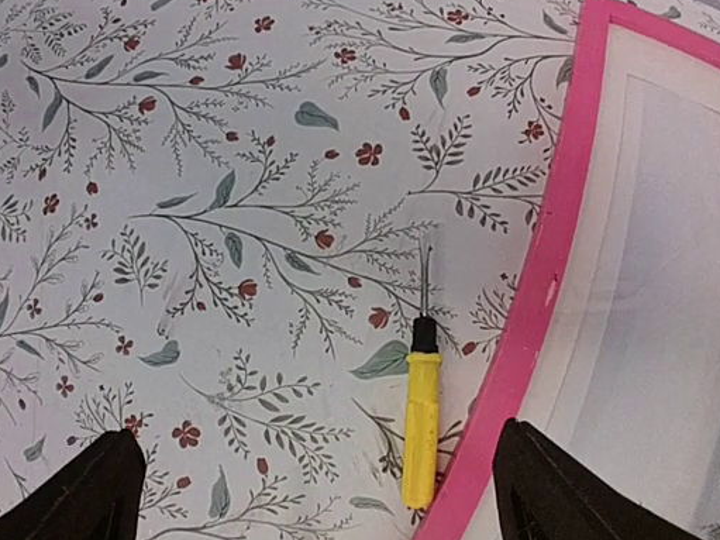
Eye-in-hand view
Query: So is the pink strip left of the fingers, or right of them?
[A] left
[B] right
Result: B
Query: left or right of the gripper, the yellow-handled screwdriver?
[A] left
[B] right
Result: B
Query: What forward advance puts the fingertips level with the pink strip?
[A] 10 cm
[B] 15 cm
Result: A
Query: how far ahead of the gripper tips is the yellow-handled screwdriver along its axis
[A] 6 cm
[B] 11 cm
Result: B
